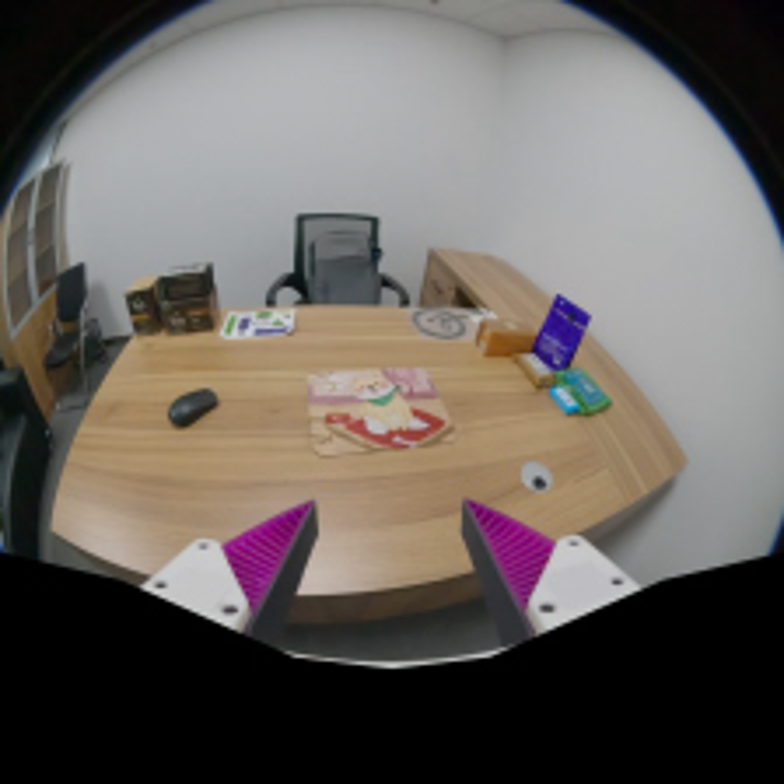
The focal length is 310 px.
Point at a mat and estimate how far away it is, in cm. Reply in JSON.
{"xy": [376, 414], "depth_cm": 55.9}
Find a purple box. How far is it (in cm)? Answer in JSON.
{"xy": [561, 334], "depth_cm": 72.9}
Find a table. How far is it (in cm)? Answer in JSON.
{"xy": [211, 491], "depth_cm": 38.5}
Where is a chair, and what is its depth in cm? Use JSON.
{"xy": [337, 257], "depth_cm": 129.3}
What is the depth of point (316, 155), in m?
1.317
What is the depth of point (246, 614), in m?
0.061
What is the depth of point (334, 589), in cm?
32.1
